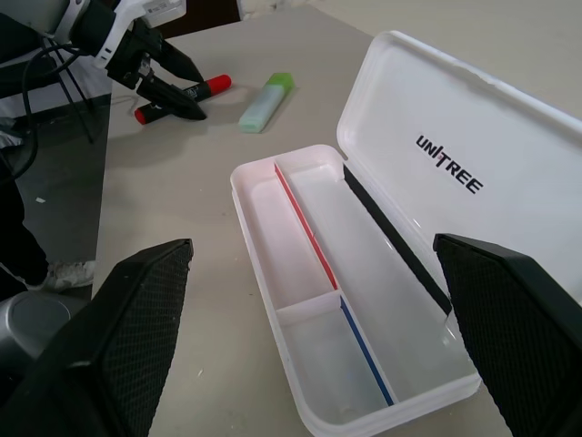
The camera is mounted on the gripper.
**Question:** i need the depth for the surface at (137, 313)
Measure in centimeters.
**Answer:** 6.6 cm

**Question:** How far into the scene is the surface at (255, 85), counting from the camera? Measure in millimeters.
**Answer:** 442 mm

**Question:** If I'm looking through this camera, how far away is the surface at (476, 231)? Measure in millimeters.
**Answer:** 178 mm

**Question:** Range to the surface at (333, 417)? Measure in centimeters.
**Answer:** 16.1 cm

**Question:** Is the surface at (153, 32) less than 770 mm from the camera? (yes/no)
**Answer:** yes

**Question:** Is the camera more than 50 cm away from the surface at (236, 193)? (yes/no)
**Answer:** no

